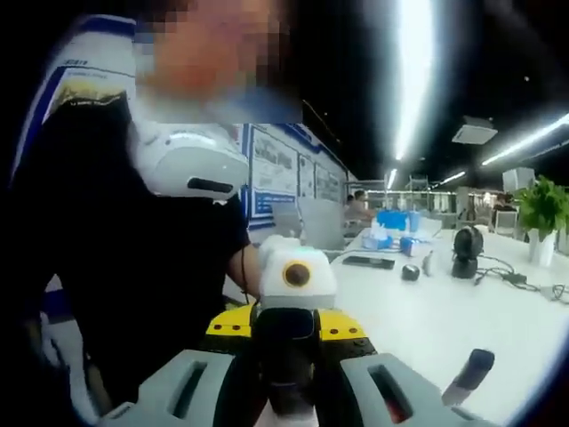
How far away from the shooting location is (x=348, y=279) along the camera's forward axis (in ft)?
1.420

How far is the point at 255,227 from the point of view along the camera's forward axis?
6.536ft

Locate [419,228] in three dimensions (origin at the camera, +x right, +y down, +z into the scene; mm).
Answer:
(879, 62, 1108)

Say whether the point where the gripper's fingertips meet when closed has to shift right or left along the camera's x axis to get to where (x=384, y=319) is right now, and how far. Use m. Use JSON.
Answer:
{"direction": "right", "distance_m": 0.135}

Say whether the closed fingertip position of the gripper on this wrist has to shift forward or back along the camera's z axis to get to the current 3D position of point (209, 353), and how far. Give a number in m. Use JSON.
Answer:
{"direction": "back", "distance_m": 0.074}

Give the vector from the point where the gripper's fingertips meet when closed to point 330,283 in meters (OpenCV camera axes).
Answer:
(0.023, 0.005, 0.040)

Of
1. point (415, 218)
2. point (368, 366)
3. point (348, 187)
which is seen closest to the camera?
point (368, 366)

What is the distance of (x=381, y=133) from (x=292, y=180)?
234.2 cm

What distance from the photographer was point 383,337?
0.665 ft

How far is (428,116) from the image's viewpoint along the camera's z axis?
7.443 ft

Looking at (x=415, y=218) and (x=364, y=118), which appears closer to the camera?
(x=415, y=218)

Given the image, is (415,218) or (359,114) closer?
(415,218)

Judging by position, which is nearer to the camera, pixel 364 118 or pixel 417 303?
pixel 417 303

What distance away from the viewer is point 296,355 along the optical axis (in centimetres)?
7.3

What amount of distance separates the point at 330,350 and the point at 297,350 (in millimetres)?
19

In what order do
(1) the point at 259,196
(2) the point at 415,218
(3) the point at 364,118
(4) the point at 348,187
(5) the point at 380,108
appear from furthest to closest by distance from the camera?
1. (4) the point at 348,187
2. (3) the point at 364,118
3. (5) the point at 380,108
4. (1) the point at 259,196
5. (2) the point at 415,218

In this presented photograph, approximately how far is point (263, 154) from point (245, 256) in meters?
1.941

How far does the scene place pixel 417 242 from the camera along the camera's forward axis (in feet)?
1.841

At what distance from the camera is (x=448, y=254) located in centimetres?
54.3

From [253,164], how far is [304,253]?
6.383 ft

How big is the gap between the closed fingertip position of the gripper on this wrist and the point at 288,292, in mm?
42

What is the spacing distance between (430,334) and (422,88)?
9.605 ft

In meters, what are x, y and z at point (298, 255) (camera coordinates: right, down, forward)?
(0.004, 0.032, 0.164)

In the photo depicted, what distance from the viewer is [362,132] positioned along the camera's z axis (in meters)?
3.487

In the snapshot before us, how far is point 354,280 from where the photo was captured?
1.392ft

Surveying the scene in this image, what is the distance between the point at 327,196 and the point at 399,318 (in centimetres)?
403.0

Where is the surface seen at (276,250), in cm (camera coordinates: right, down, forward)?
(-1.6, 2.9, 17.3)
